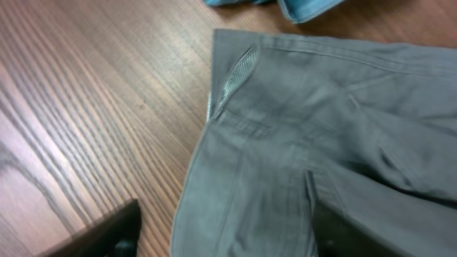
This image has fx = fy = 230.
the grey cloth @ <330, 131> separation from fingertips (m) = 0.173
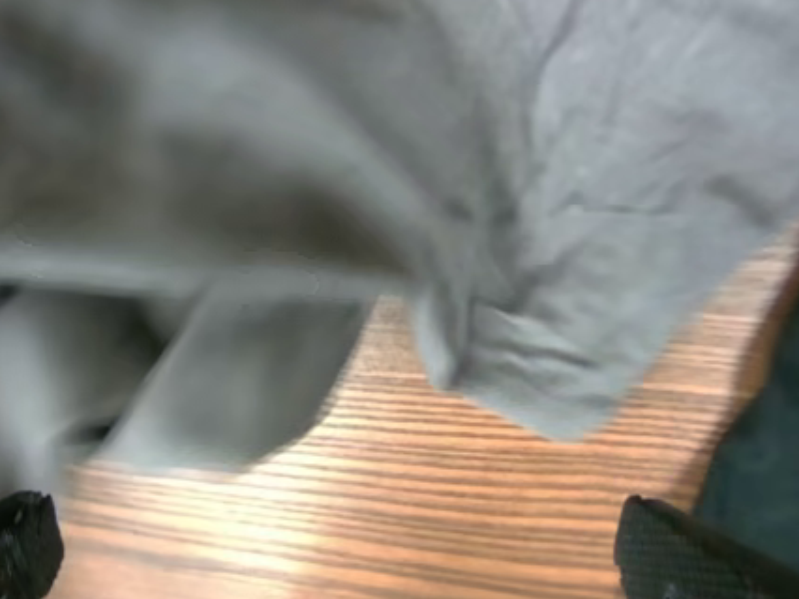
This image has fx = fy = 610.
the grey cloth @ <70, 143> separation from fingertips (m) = 0.183
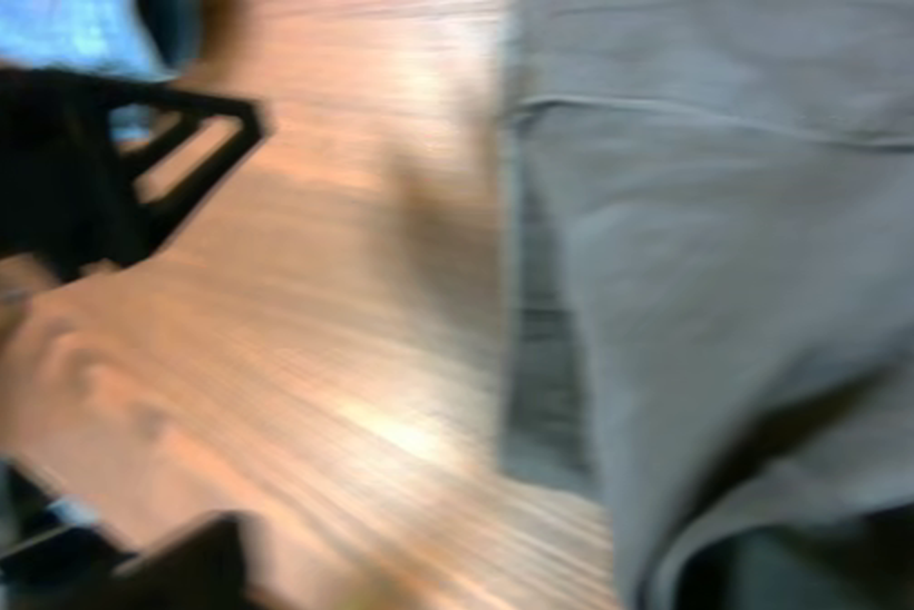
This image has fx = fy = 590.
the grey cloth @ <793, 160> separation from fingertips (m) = 0.210
